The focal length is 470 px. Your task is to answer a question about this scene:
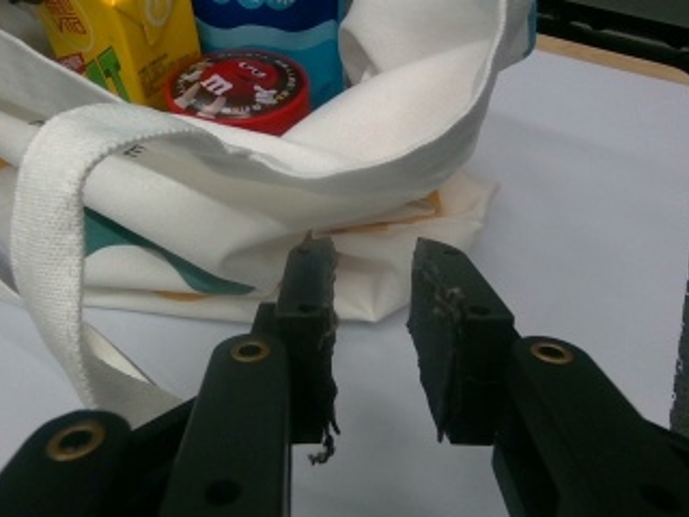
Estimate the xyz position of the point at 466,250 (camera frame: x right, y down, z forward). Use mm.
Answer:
(51, -3, 199)

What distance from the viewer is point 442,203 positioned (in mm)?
207

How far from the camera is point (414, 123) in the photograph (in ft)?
0.554

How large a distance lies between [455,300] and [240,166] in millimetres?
75

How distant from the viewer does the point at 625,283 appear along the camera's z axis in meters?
0.236

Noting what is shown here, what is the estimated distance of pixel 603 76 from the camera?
0.373 m

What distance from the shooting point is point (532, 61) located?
38.7cm

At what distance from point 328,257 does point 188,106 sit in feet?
0.417

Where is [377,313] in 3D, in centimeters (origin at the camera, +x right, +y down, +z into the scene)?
(1.4, 2.3, 19.7)

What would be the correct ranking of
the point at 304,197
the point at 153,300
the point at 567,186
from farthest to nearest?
the point at 567,186, the point at 153,300, the point at 304,197

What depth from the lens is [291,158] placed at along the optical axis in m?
0.162

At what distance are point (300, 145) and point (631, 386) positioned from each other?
169mm

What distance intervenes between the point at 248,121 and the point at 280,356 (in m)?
0.139

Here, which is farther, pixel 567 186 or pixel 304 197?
pixel 567 186

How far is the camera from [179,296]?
0.201 meters

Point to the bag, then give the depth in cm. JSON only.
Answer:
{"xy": [302, 203], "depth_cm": 16.1}

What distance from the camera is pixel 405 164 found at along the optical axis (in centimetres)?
14.2

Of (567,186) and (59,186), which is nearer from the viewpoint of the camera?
(59,186)
